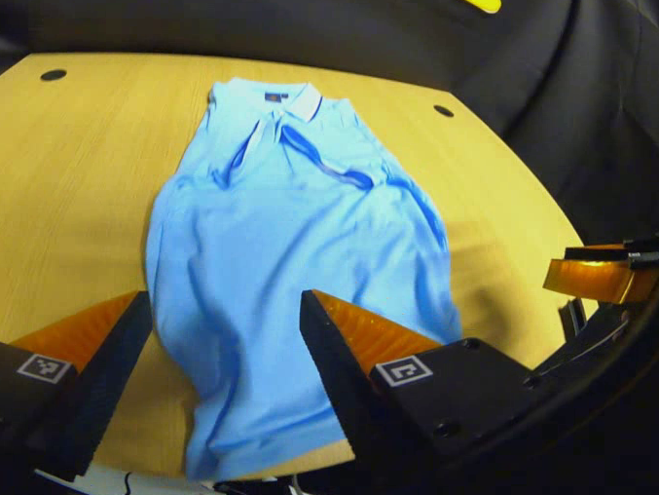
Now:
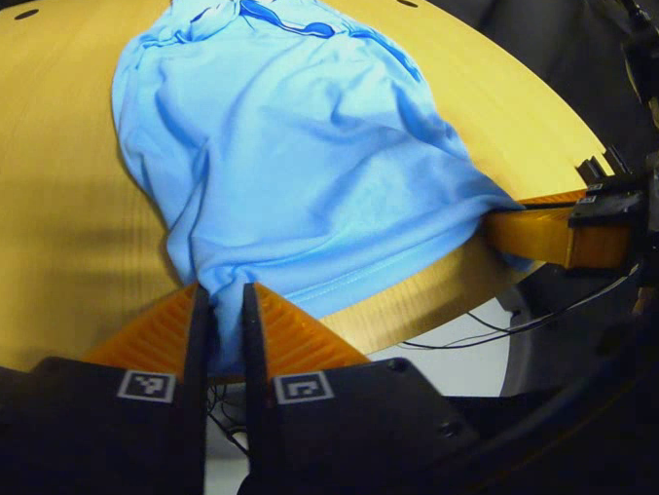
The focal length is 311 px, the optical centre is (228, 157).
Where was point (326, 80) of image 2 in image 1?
[356, 253]
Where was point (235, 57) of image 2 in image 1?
[271, 217]
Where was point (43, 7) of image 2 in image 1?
[71, 68]
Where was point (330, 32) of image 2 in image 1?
[369, 183]
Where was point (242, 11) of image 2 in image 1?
[282, 137]
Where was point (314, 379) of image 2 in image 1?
on the gripper
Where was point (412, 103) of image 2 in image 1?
[426, 282]
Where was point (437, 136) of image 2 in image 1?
[437, 319]
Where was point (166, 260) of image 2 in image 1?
[191, 418]
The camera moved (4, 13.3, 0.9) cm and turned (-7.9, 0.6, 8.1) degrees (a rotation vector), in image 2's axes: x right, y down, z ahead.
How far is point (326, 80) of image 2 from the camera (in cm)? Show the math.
Match in image 1: (356, 253)
Lens distortion: too large to triangulate
Depth by eye ~ 27.5 cm
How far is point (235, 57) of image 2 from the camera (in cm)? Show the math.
Match in image 1: (271, 217)
Lens distortion: too large to triangulate
Depth by eye ~ 30.1 cm
